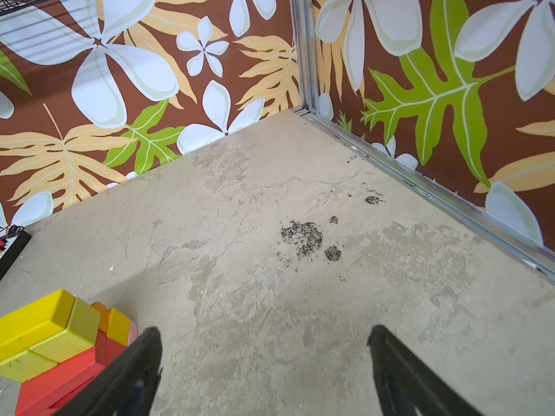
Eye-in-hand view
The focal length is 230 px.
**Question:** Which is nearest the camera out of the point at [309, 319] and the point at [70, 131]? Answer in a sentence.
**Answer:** I'd say the point at [309, 319].

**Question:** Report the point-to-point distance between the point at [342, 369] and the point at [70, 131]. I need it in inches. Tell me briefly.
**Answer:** roughly 22.5 inches

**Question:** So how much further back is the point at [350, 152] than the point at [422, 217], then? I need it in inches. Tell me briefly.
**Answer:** Around 4.3 inches deeper.

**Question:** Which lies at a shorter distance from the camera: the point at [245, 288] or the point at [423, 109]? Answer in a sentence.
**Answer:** The point at [245, 288] sits closer.

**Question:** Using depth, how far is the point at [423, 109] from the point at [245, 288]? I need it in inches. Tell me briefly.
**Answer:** Somewhere around 13.3 inches.

